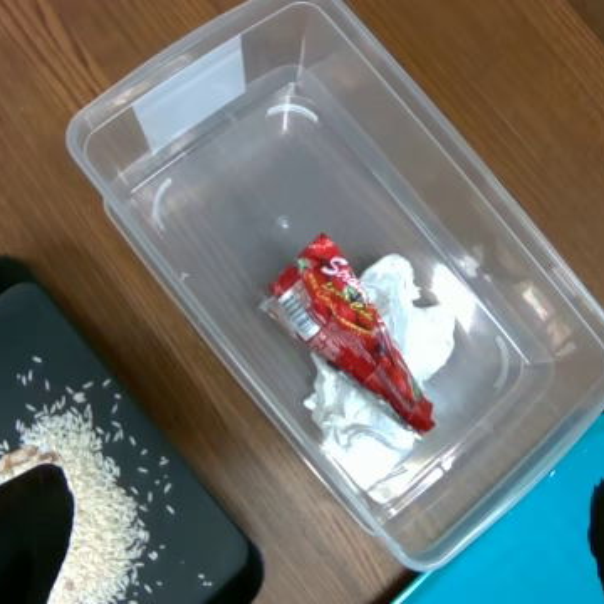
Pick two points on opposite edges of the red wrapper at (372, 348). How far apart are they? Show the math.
Actual span: about 12.4 cm
Edge pixels: (291, 267), (432, 408)
Span in pixels = sqrt((432 - 291)^2 + (408 - 267)^2) = 199 px
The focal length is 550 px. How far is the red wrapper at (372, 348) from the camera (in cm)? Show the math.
Distance from the camera = focal length * actual span / span in pixels = 550 * 12.4 / 199 = 34.3 cm
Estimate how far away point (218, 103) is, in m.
0.380
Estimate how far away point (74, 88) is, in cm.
40.6
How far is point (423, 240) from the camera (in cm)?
42.3
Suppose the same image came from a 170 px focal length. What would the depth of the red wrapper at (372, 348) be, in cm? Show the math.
Distance from the camera = focal length * actual span / span in pixels = 170 * 12.4 / 199 = 10.6 cm
